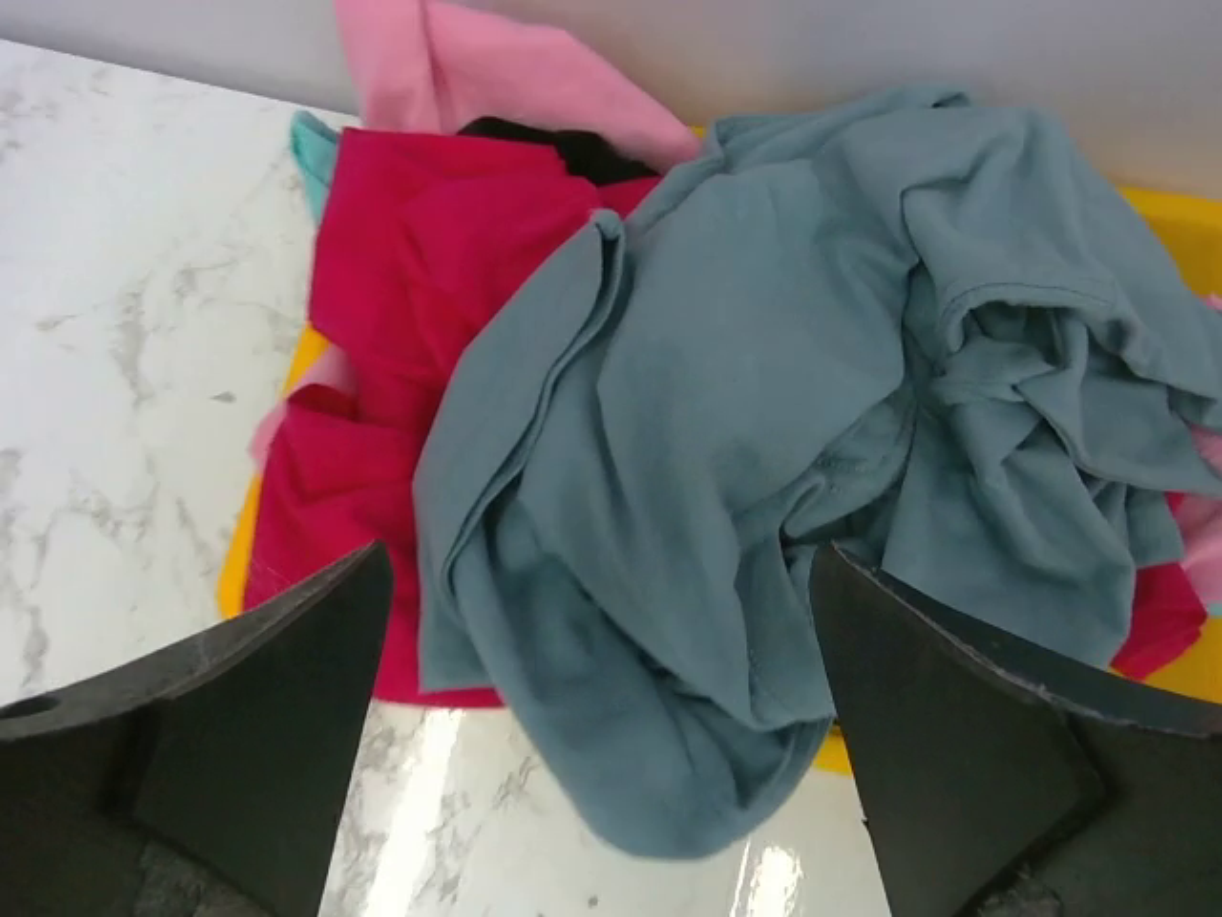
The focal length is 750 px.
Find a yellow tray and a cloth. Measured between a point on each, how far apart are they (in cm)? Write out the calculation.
Yellow tray: pixel (1186, 224), depth ≈ 30.0 cm
Cloth: pixel (871, 329), depth ≈ 23.3 cm
Offset across the image ≈ 16.2 cm
Depth offset = 30.0 − 23.3 = 6.7 cm
Straight-line distance = √(offset across the image² + depth offset²) = √(16.2² + 6.7²) = 17.5 cm
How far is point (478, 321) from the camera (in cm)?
27.0
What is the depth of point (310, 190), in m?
0.309
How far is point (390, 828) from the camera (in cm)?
31.5
